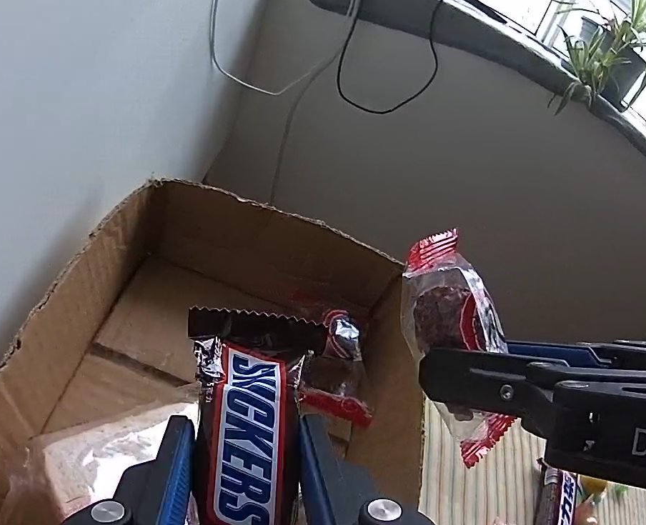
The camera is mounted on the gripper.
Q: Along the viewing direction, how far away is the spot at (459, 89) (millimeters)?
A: 561 millimeters
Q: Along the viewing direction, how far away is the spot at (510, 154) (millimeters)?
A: 607 millimeters
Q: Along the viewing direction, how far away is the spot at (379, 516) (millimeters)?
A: 71 millimeters
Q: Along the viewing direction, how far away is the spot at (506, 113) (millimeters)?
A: 572 millimeters
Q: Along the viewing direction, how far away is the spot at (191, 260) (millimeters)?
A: 263 millimeters
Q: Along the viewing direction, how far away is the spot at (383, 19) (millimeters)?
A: 515 millimeters
